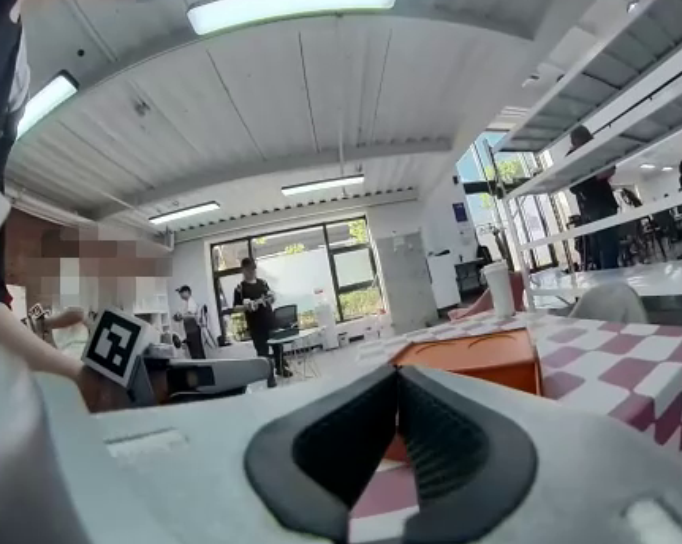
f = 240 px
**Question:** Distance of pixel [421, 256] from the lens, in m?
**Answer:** 4.37

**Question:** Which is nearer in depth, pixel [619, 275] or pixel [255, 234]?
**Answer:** pixel [619, 275]

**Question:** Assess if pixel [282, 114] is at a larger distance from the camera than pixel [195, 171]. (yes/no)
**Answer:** no

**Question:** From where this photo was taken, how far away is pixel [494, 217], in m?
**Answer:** 4.95

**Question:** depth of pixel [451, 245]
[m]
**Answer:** 4.73

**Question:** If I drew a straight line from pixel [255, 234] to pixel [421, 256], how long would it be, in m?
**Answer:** 3.48

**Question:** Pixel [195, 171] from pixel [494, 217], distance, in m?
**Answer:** 6.07

